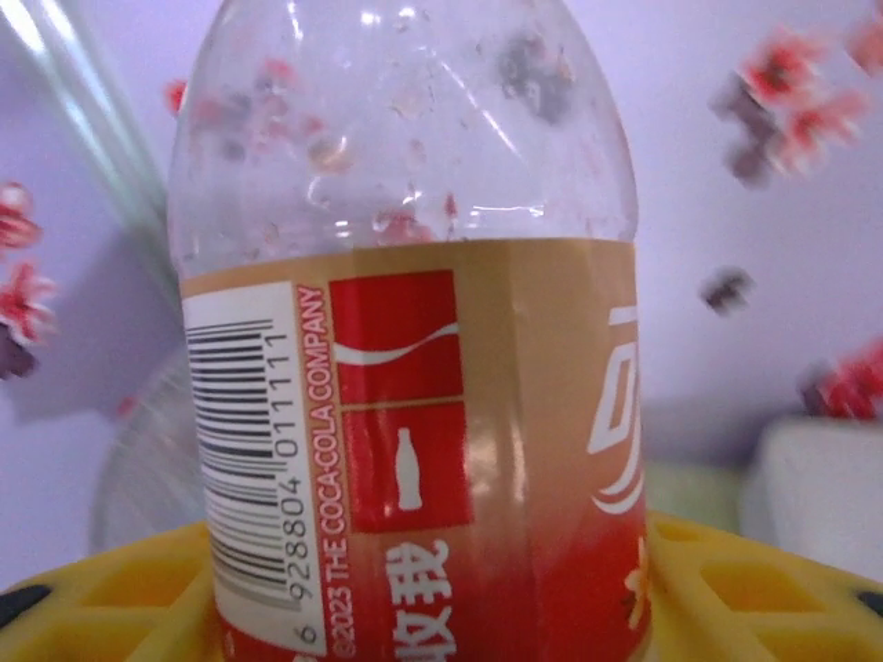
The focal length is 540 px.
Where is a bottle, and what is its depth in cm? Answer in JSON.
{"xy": [403, 207], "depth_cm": 6.0}
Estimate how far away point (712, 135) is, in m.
0.354
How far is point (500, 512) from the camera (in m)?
0.058
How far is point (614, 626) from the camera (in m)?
0.063
